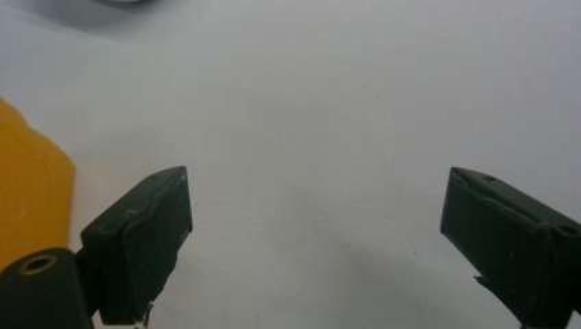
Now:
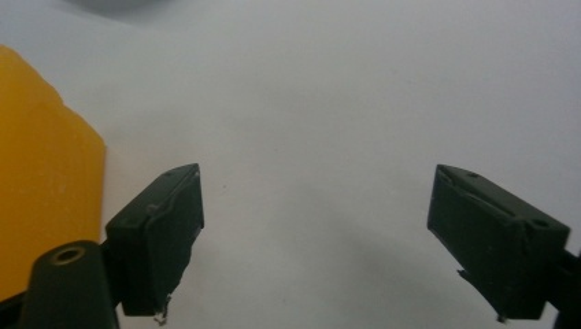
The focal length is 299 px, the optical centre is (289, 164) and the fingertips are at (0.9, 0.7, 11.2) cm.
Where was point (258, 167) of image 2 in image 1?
[242, 178]
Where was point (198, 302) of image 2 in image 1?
[180, 314]
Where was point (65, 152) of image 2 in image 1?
[27, 175]
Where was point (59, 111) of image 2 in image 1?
[22, 133]
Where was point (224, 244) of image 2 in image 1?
[207, 255]
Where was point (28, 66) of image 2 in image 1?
out of view
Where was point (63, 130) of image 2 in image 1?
[26, 153]
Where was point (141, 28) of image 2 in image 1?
[120, 43]
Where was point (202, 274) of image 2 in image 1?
[184, 286]
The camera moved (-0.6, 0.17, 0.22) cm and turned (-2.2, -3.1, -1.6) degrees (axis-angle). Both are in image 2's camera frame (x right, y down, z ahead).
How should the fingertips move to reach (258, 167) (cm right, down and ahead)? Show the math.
Match in image 1: (242, 178)
Lens distortion: small
Corrected for the turn = (242, 178) rotated by (2.2, 3.1, 1.6) degrees = (258, 165)
Disparity in y = 165 - 167 = -2 px, too small to triangulate
Depth ≈ 15.7 cm
Right of the camera = (x - centre x) · depth / focal length = (258 - 289) · 15.7 / 299 = -1.6 cm
Down from the camera = (y - centre y) · depth / focal length = (167 - 164) · 15.7 / 299 = 0.2 cm
From the fingertips = (right, down, depth) - fingertips = (-1.6, 0.2, 15.7) - (0.9, 0.7, 11.2) = (-2.5, -0.5, 4.5) cm
Between the fingers? no
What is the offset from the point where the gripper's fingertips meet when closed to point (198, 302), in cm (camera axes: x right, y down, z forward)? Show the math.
Match in image 1: (180, 314)
Lens distortion: small
Corrected for the turn = (180, 314) rotated by (2.2, 3.1, 1.6) degrees = (196, 295)
Disparity in y = 295 - 302 = -7 px, too small to triangulate
Depth ≈ 12.7 cm
Right of the camera = (x - centre x) · depth / focal length = (198 - 289) · 12.7 / 299 = -3.9 cm
Down from the camera = (y - centre y) · depth / focal length = (302 - 164) · 12.7 / 299 = 5.9 cm
From the fingertips = (right, down, depth) - fingertips = (-3.9, 5.9, 12.7) - (0.9, 0.7, 11.2) = (-4.8, 5.2, 1.5) cm
Between the fingers? no
